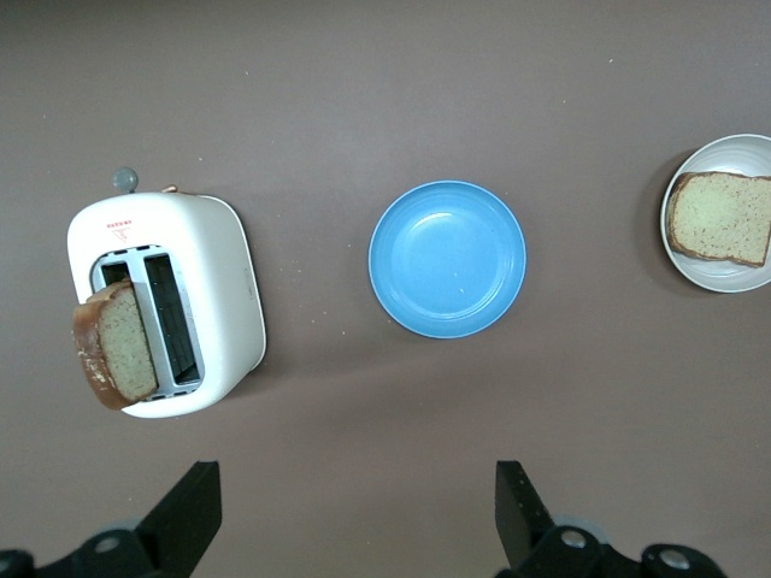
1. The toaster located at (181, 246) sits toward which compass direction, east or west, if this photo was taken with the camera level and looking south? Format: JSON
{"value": "east"}
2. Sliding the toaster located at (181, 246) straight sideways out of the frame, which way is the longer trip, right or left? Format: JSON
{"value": "right"}
